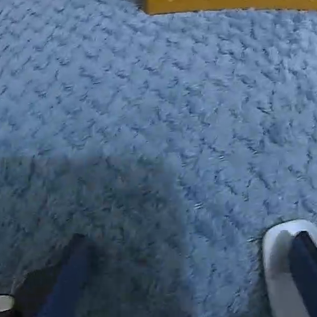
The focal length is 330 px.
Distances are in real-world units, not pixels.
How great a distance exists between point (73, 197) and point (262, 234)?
0.259 feet

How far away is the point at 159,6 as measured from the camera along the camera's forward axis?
18.9cm

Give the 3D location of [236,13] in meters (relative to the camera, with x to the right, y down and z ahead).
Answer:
(0.049, -0.093, 0.193)

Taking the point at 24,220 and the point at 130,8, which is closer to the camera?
the point at 24,220

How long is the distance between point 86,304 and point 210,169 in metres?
0.075

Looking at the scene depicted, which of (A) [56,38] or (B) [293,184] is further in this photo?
(A) [56,38]

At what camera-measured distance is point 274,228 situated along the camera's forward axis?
0.401ft

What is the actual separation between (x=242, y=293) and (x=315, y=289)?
36 mm

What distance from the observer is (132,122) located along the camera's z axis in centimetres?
15.2

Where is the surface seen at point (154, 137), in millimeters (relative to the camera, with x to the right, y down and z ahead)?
(-2, -9, 148)

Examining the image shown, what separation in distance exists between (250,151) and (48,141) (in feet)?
0.305

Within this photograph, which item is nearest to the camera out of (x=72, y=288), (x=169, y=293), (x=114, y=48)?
(x=72, y=288)

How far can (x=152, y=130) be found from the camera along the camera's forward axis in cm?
15.0

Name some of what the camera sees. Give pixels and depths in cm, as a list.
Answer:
- blue towel (29,93): 16.5 cm
- white-handled utensil (288,295): 10.8 cm

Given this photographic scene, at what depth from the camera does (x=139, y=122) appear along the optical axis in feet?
0.500

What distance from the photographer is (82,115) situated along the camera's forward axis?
0.510 ft

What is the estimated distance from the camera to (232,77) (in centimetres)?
16.5

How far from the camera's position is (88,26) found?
19.0 centimetres
